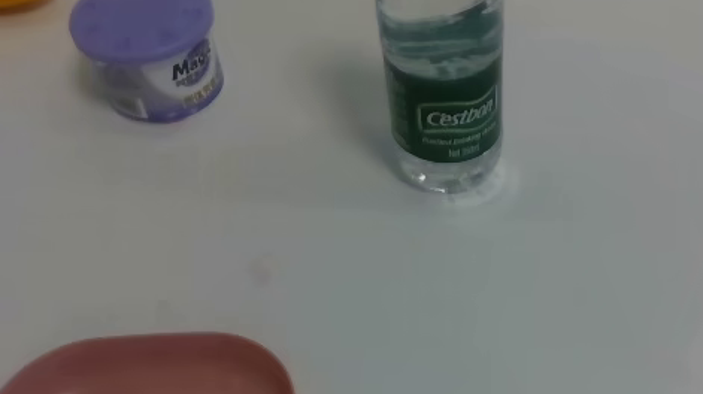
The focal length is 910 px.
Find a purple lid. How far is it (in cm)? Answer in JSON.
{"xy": [144, 39], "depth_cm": 46.4}
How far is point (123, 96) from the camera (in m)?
0.48
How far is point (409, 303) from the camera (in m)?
0.44
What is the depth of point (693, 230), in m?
0.47
